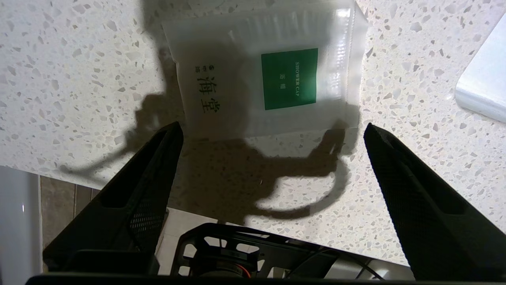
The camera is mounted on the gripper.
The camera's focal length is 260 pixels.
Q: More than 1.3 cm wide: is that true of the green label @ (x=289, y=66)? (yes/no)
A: yes
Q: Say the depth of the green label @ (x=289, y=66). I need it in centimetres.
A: 13.4
